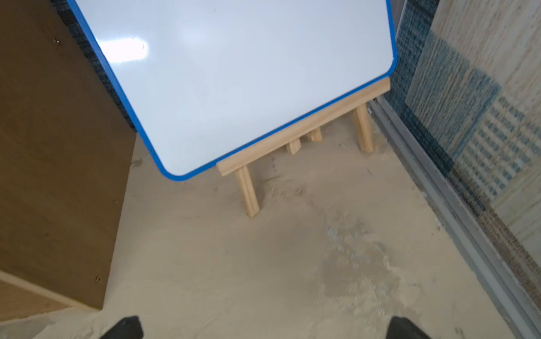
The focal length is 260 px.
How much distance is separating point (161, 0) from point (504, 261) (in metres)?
0.45

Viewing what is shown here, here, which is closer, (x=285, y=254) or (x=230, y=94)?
(x=230, y=94)

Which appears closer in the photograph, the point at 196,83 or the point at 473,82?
the point at 196,83

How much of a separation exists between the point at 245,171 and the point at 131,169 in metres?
0.21

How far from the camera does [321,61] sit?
0.961ft

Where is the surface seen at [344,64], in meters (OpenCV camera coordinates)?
(0.083, -0.109, 0.304)

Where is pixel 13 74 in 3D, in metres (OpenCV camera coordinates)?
(-0.223, -0.076, 0.225)

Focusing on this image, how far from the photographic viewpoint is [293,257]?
0.29m

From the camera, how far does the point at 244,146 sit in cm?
28.4

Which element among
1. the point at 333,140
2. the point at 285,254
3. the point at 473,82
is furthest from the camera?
the point at 333,140

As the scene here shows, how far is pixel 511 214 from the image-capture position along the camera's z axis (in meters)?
0.30

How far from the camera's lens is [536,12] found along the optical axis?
0.801 ft

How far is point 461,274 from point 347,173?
160 millimetres

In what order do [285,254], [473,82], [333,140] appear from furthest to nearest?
[333,140], [473,82], [285,254]

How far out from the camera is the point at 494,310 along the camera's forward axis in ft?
0.81

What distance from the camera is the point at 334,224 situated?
313mm

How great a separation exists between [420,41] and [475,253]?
0.27 metres

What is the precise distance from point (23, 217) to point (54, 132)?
0.296 ft

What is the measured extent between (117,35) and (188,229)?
0.671 feet

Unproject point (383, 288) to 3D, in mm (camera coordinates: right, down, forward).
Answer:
(116, 114, 264)

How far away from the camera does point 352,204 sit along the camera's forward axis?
32.8cm

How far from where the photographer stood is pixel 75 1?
0.674 ft

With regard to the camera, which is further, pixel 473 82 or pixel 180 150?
pixel 473 82
